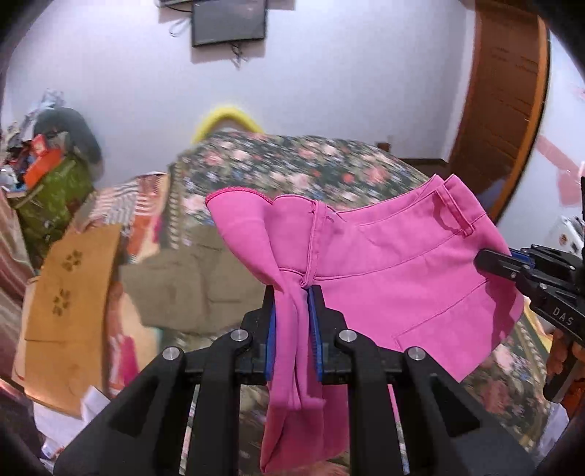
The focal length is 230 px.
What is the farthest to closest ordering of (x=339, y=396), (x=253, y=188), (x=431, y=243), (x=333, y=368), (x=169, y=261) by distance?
1. (x=253, y=188)
2. (x=169, y=261)
3. (x=431, y=243)
4. (x=339, y=396)
5. (x=333, y=368)

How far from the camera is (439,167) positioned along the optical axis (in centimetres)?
193.6

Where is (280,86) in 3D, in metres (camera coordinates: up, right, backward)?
(0.894, -0.081, -1.138)

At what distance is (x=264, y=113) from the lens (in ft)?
4.051

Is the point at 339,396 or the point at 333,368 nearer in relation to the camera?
the point at 333,368

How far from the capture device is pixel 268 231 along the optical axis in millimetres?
129

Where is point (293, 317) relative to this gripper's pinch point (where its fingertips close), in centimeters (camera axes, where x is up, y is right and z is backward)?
(-0.5, 0.0, 2.5)

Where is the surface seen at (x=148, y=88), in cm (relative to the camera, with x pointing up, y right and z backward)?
(82.6, -81.8, -86.4)

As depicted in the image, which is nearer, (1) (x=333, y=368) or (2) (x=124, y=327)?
(1) (x=333, y=368)

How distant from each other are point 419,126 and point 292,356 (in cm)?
216.1

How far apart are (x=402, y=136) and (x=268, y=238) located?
1997 millimetres

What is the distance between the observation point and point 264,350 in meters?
0.073

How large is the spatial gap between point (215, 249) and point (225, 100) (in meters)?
1.092

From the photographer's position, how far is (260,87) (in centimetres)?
110.8

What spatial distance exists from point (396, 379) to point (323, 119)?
156.8 centimetres

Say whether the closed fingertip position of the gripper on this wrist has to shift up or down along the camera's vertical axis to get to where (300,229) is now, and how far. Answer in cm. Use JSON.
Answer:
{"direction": "up", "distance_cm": 3.8}

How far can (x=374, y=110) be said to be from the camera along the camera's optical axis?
4.652 ft

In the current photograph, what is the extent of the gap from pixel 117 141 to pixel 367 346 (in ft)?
5.132

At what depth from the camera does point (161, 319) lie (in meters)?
0.291

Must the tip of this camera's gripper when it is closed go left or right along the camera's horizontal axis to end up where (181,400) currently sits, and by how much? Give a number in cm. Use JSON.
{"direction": "left", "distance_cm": 3.6}

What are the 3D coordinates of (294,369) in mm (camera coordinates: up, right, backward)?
(-65, 0, -96)

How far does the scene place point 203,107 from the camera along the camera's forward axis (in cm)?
107.9

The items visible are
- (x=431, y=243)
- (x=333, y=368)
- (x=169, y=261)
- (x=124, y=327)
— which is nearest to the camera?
(x=333, y=368)

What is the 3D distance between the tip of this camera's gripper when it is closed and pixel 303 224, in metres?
0.043

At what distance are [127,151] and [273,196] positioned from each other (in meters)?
1.213

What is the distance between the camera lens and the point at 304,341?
10.4 centimetres
